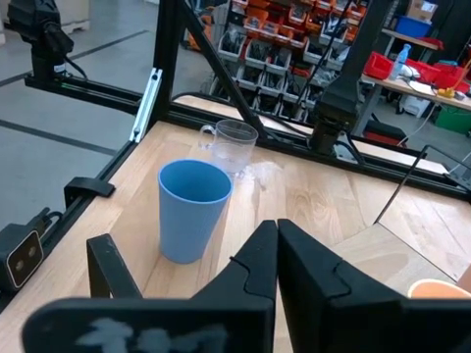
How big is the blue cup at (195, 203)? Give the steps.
True span ~ 11.9 cm
Opposite edges: (195, 160), (195, 260)
Apparent span = 260 - 160 = 100 px
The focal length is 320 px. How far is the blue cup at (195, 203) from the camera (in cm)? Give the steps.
Distance = focal length * true span / apparent span = 320 * 11.9 / 100 = 38.1 cm
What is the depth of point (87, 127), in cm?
214.6
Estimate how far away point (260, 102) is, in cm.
235.2
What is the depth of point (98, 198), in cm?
43.7
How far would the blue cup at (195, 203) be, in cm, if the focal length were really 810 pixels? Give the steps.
Distance = focal length * true span / apparent span = 810 * 11.9 / 100 = 96.4 cm
